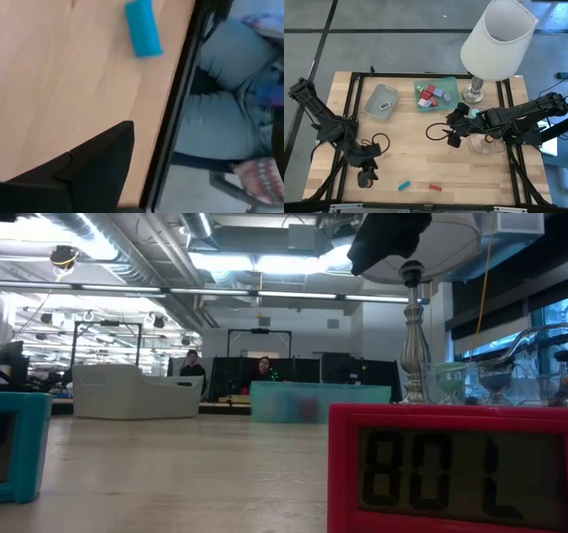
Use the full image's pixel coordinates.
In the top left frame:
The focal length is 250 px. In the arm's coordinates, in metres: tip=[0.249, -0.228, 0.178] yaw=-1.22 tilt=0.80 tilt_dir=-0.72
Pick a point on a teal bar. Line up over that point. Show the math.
Teal bar: at (142, 26)
Spot straight below the gripper: (63, 109)
Gap right in the picture ~ 0.068 m
Gap up in the picture ~ 0.085 m
Picture right, in the arm's axes = (cos(yaw), sin(yaw)) = (cos(-1.22), sin(-1.22)) = (0.344, -0.939)
Picture up, in the arm's axes = (-sin(yaw), cos(yaw)) = (0.939, 0.344)
Move = gap right * picture right + gap up * picture up = 0.068 * (0.344, -0.939) + 0.085 * (0.939, 0.344) = (0.103, -0.035) m
Goal = tip + move = (0.249, -0.228) + (0.103, -0.035) = (0.352, -0.263) m
Distance to move = sqrt(0.103**2 + (-0.035)**2) = 0.109 m
Lined up before moving (within 0.02 m)? 0.109 >= 0.02, so no
